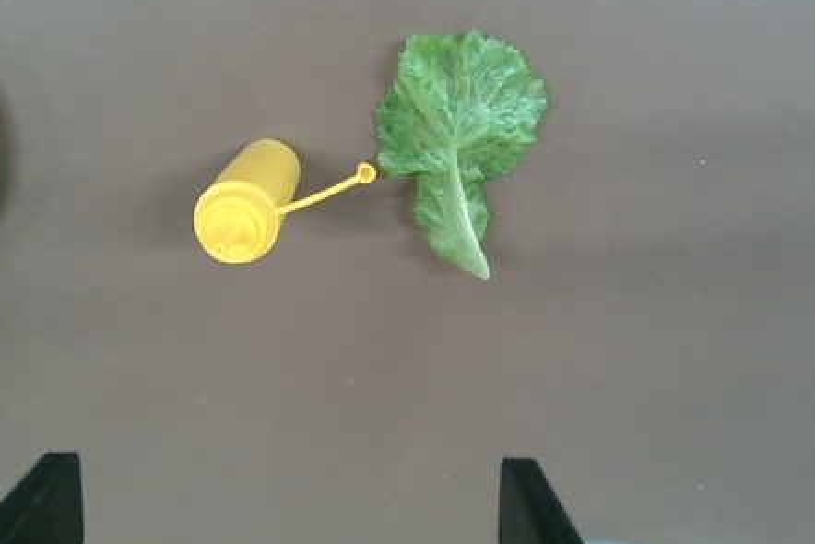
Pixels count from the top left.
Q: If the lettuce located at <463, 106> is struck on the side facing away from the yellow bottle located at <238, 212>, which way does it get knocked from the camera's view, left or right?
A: left
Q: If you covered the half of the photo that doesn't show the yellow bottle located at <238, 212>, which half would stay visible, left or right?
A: left
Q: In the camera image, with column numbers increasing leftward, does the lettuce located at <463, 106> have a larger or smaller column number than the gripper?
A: smaller
